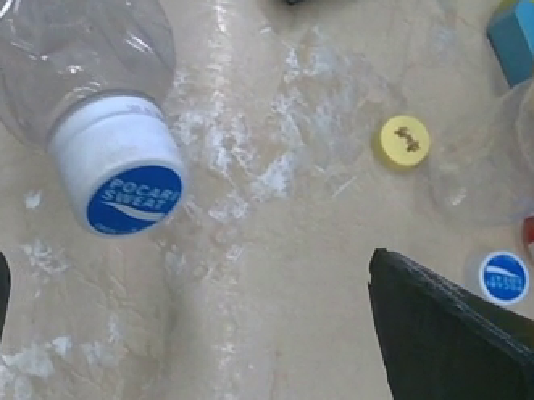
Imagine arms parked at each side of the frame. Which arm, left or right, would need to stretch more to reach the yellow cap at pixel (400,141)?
Left.
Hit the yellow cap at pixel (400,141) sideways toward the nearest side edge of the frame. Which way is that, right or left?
Right.
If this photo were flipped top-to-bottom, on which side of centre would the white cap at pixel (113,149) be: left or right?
Left.
